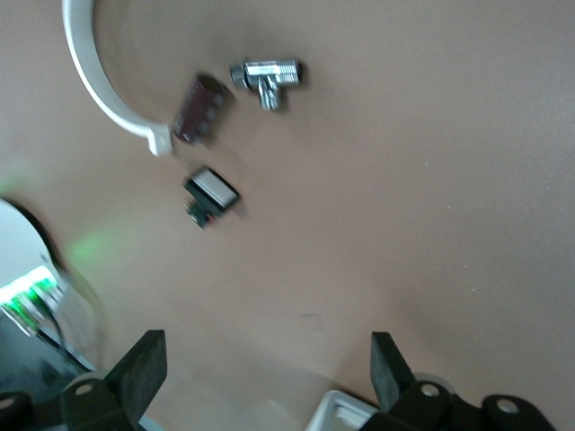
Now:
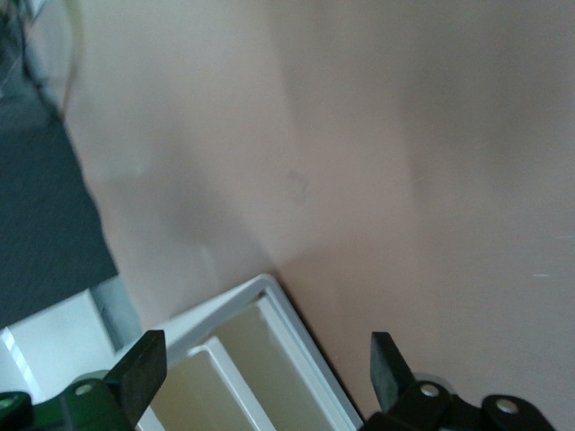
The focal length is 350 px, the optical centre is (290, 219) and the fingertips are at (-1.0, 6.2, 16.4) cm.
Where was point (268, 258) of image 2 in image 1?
[323, 378]
